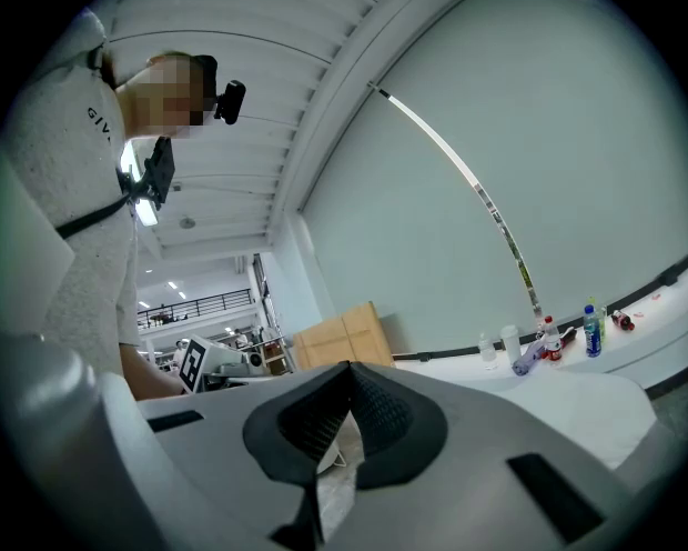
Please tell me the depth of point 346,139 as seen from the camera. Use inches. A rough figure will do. About 58 in.
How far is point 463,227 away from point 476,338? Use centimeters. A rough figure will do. About 69 cm.
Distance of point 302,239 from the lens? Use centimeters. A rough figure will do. About 234 cm.
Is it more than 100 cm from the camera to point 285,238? Yes.
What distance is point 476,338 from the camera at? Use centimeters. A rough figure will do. About 84 cm.
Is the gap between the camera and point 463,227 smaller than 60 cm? No.
